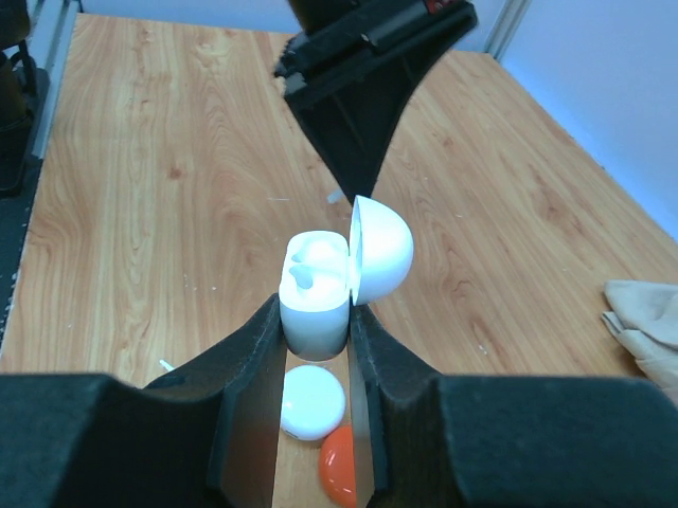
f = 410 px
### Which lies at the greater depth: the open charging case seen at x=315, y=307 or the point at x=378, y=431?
open charging case seen at x=315, y=307

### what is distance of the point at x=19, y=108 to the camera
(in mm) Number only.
380

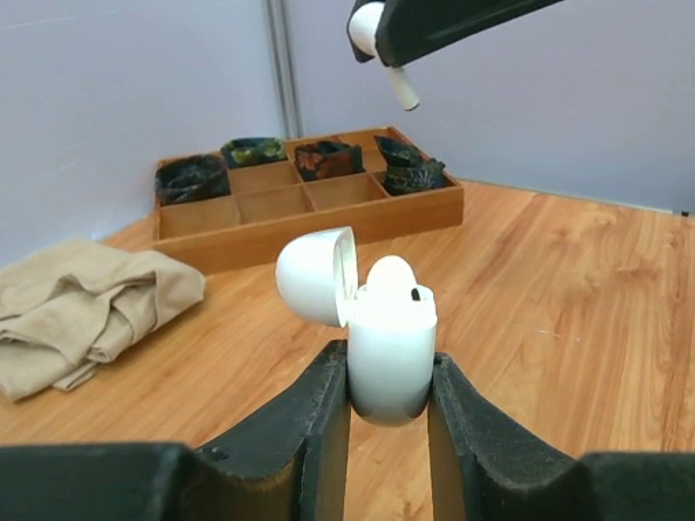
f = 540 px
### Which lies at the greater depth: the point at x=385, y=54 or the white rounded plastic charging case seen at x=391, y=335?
point at x=385, y=54

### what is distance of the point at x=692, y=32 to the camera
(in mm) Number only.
612

